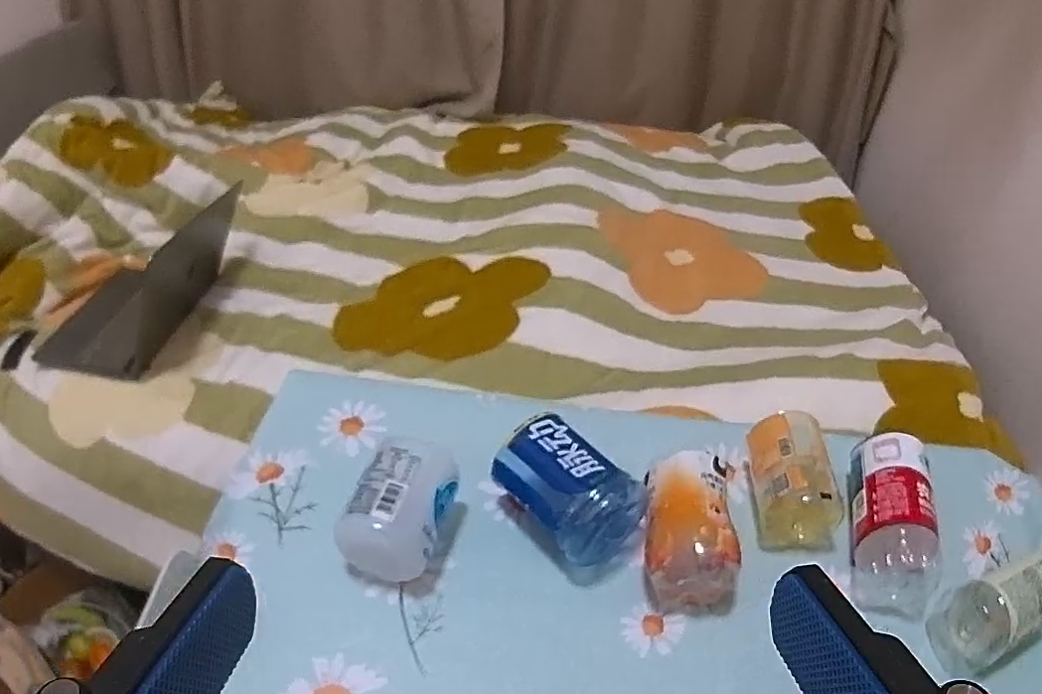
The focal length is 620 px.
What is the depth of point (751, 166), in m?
1.238
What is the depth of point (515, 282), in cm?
86.6
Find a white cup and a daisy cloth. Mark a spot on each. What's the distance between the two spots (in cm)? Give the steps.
White cup: at (396, 506), depth ~ 34.7 cm
Daisy cloth: at (521, 676), depth ~ 33.4 cm
Gap in the image plane ~ 12.4 cm
Depth gap = 34.7 - 33.4 = 1.3 cm
Straight-line distance = sqrt(gap in the image plane**2 + depth gap**2) = sqrt(12.4**2 + 1.3**2) = 12.5 cm
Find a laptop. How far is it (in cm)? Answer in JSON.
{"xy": [154, 308], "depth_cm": 71.8}
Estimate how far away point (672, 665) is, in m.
0.339
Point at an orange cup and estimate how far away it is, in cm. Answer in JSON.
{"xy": [692, 531], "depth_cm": 34.3}
